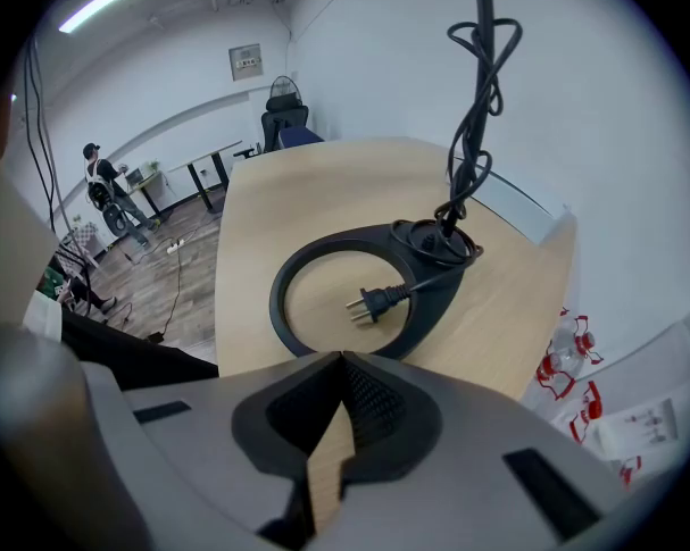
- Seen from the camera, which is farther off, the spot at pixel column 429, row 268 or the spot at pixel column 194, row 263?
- the spot at pixel column 194, row 263
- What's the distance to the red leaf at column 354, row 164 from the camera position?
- I can't spot any red leaf.
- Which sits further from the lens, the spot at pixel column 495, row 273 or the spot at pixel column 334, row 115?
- the spot at pixel column 334, row 115
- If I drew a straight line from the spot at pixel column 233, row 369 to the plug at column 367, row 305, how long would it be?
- approx. 12.3 cm
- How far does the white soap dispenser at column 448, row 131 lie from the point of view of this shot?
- This photo doesn't show any white soap dispenser.
